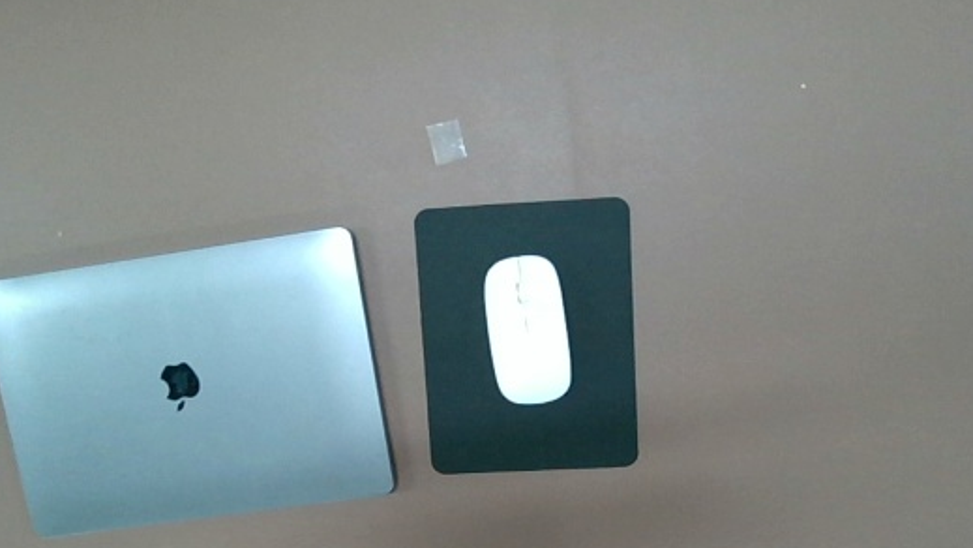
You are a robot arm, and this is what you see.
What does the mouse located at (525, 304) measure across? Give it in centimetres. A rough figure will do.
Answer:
approx. 6 cm
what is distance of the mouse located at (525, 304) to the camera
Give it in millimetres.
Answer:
approx. 552 mm
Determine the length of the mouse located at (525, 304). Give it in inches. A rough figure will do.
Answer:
approx. 5 in
